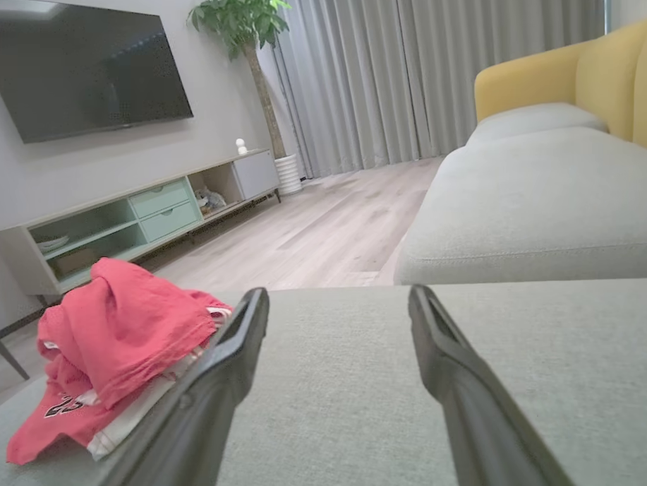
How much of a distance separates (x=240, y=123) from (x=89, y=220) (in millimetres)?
1819

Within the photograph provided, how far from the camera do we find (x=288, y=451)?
0.224 meters

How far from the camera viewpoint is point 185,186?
239.8cm

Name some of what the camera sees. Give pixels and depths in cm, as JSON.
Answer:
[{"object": "grey-and-yellow sofa", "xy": [552, 220], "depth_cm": 53.7}, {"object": "dark television", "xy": [73, 63], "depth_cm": 209.9}, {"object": "low cabinet", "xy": [151, 213], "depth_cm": 217.1}, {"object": "potted plant", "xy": [238, 15], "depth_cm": 305.0}]

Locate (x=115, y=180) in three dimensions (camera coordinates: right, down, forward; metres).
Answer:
(-1.374, -0.410, 2.352)

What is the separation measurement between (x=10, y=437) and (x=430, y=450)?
41.9 cm

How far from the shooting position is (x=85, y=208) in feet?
6.180

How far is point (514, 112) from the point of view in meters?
2.136

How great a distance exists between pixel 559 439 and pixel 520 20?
367.1 cm

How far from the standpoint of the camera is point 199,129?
299.9cm

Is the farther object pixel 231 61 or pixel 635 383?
pixel 231 61

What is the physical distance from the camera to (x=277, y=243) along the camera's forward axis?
6.803 feet

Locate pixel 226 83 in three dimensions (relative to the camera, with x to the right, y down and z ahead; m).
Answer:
(-0.889, -1.452, 3.305)

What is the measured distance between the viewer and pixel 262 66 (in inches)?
145.67

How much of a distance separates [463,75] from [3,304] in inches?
148.19

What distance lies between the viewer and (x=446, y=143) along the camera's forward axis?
3.504 metres

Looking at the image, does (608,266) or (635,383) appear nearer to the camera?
(635,383)

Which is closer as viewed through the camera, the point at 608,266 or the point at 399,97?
the point at 608,266
